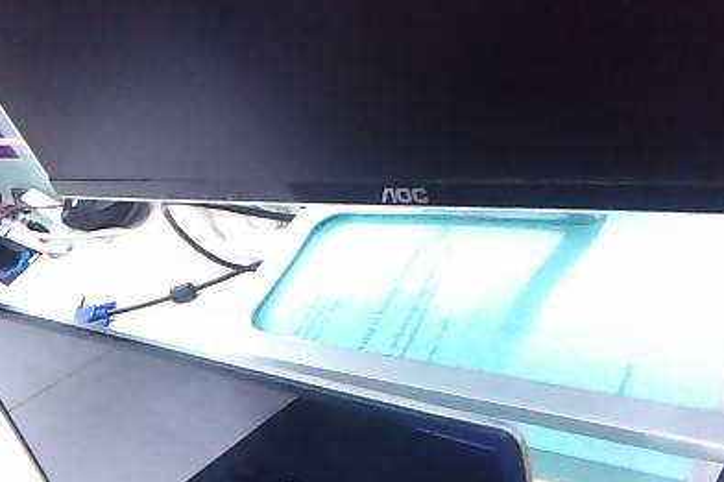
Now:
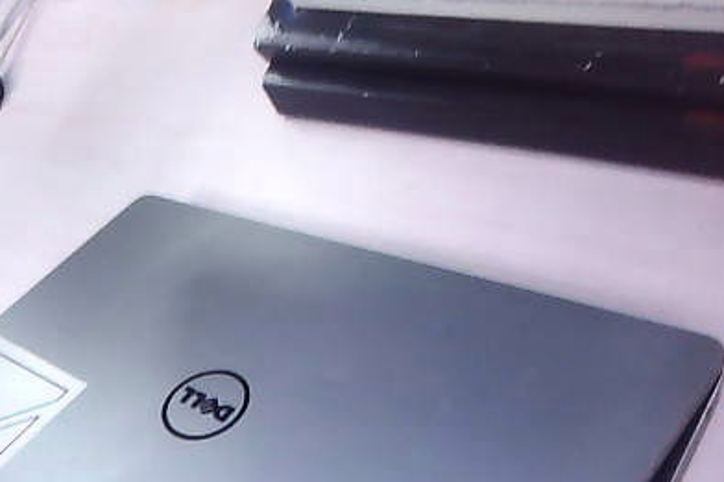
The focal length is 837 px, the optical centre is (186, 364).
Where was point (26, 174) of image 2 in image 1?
out of view
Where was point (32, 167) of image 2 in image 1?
out of view
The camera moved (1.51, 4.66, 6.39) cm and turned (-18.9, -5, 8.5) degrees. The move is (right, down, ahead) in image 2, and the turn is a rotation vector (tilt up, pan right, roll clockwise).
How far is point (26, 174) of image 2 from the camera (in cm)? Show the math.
Same point in image 1: out of view, so can't triangulate
Estimated depth ≈ 62.2 cm
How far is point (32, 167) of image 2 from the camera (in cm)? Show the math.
Same point in image 1: out of view, so can't triangulate
Estimated depth ≈ 62.1 cm
